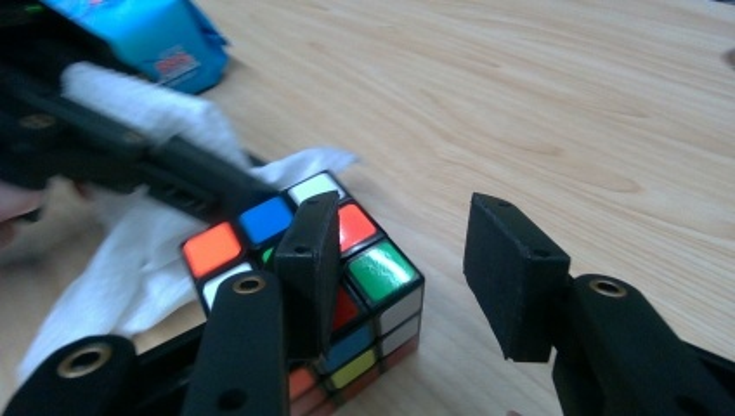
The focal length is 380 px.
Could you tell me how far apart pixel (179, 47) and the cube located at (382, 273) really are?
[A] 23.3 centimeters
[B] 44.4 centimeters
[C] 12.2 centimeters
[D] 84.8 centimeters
A
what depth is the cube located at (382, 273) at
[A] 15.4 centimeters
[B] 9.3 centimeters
B
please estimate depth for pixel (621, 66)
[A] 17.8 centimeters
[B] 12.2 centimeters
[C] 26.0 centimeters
C
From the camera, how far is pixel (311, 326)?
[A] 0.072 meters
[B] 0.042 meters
A
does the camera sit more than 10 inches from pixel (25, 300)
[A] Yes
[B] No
B
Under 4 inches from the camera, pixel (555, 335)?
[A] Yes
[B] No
A
